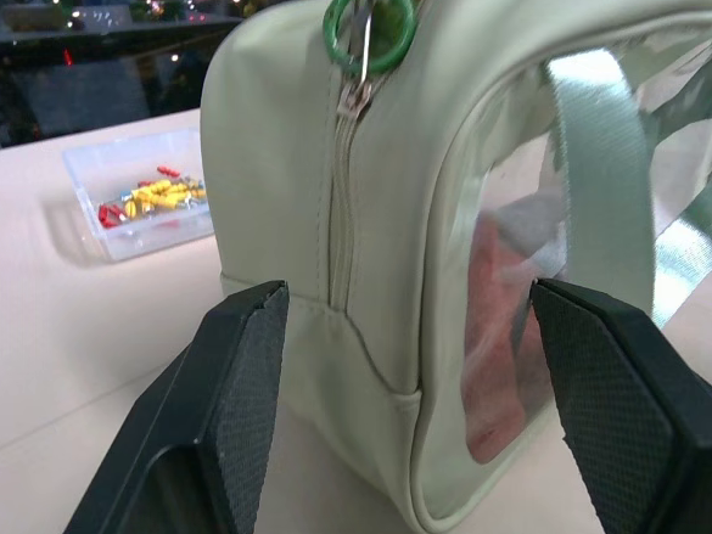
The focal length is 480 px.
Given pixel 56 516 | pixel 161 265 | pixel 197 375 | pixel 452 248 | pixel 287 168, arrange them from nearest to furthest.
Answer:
1. pixel 197 375
2. pixel 452 248
3. pixel 287 168
4. pixel 56 516
5. pixel 161 265

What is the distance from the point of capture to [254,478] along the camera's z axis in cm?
7.3

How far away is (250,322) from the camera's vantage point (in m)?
0.08

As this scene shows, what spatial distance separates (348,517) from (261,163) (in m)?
0.12

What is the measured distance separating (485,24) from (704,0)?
8.0 centimetres

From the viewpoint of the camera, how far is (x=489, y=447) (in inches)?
6.27

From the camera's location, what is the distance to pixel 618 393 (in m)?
0.07

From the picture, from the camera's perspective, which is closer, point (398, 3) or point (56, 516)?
point (398, 3)

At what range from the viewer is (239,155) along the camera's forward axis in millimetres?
145

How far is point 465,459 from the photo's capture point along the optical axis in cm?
15.1

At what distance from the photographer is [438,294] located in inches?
4.27

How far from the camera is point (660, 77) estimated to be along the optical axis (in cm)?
15.7

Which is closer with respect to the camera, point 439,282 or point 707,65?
point 439,282

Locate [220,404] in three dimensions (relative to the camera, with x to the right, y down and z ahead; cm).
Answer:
(-1.8, 1.8, 6.3)

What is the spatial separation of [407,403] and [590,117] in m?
0.08

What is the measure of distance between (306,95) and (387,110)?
31 millimetres

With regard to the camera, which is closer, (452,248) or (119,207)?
(452,248)

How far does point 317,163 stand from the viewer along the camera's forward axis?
12.9 centimetres

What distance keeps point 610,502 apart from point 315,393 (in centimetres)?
10.1

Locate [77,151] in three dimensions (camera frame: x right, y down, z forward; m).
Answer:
(-0.238, -0.099, 0.409)

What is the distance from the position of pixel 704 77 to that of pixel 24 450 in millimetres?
308

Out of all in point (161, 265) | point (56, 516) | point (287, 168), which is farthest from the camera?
point (161, 265)

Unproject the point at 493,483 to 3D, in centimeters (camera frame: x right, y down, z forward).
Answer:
(4.9, 7.8, 17.1)
